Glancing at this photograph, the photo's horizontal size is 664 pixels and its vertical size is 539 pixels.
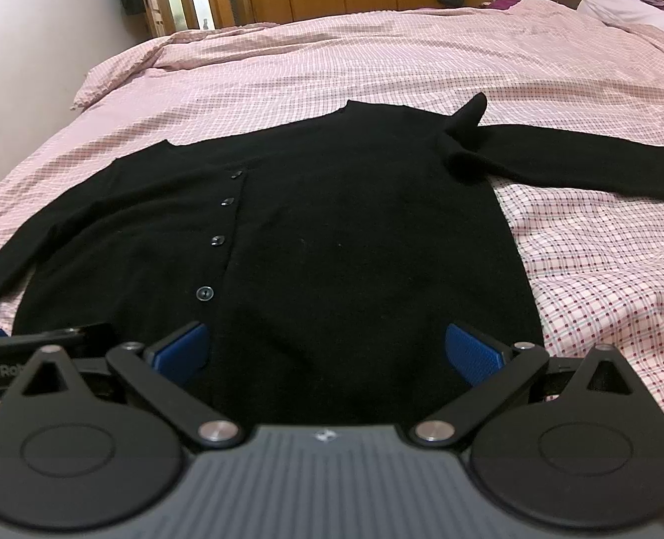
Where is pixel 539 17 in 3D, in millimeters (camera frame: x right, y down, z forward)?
(795, -929, 984)

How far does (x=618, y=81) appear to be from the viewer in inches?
17.39

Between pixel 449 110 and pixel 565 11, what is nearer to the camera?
pixel 449 110

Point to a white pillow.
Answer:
(631, 3)

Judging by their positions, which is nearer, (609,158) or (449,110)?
(609,158)

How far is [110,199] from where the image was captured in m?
0.351

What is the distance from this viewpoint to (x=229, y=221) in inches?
11.79

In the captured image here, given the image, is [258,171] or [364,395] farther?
[258,171]

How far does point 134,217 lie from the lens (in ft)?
1.084

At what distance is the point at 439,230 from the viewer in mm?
257

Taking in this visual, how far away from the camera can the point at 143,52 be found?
975 mm

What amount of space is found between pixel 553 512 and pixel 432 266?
205mm

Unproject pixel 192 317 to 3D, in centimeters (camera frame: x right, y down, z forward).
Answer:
(-9.2, 3.3, 23.2)

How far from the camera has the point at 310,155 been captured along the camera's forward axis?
1.236 feet

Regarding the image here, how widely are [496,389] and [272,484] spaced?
0.156 feet

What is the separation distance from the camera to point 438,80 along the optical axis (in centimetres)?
49.4

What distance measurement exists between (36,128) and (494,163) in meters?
2.292

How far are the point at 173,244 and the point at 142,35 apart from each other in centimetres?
338.4
